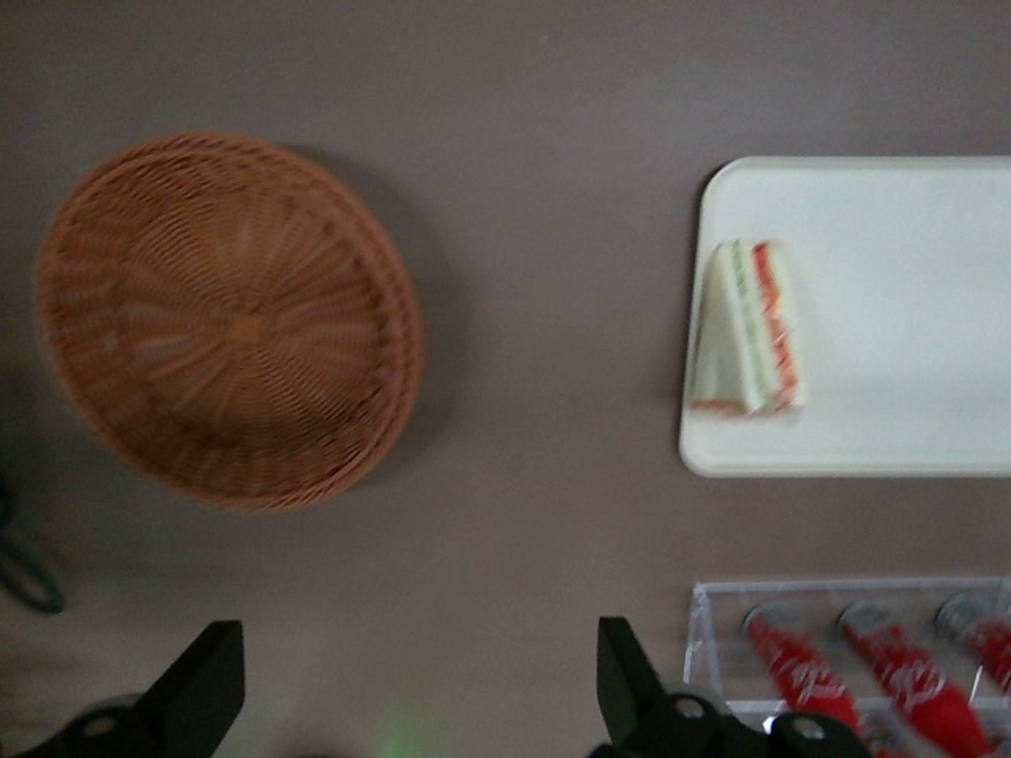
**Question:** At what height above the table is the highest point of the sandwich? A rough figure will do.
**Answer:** 10 centimetres.

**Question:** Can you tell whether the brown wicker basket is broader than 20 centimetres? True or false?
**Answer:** True.

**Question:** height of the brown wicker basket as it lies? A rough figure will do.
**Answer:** 6 centimetres.

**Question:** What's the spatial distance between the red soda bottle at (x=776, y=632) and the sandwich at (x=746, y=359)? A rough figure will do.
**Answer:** 29 centimetres.

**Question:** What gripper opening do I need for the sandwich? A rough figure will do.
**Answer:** 8 centimetres.

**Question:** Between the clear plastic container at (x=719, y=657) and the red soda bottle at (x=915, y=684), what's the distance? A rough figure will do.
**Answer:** 17 centimetres.

